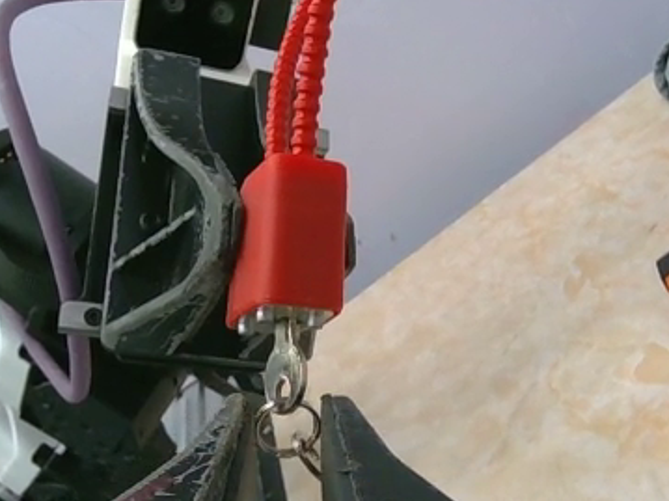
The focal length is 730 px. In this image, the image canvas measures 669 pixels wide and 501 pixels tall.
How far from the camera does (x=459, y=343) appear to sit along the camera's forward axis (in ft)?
1.76

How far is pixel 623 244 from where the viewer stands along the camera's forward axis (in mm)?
508

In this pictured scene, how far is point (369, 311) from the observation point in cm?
66.3

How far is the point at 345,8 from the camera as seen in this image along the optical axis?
0.69 m

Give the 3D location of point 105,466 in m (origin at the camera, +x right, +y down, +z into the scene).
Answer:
(-0.132, 0.124, 0.406)

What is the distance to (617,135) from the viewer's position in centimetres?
63.8

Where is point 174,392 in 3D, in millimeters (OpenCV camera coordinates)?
(-83, 74, 373)

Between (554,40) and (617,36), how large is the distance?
0.217 feet

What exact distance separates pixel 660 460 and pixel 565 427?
0.06m

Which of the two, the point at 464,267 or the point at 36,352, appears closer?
the point at 36,352

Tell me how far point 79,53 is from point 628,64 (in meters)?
0.53

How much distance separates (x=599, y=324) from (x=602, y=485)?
124 mm

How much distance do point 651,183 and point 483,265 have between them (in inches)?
5.45

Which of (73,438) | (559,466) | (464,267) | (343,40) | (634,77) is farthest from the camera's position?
(634,77)

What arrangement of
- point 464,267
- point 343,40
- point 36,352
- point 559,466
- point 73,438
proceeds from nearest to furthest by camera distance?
point 36,352
point 73,438
point 559,466
point 464,267
point 343,40

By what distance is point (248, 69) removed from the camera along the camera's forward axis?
0.938ft

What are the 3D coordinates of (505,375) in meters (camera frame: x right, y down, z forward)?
(0.111, 0.081, 0.473)

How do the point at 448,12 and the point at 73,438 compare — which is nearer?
the point at 73,438

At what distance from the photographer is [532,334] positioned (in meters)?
0.49

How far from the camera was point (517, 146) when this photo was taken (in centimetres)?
75.7

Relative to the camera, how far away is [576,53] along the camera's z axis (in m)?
0.74

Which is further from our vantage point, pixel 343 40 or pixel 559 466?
pixel 343 40

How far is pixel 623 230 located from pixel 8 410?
16.52 inches
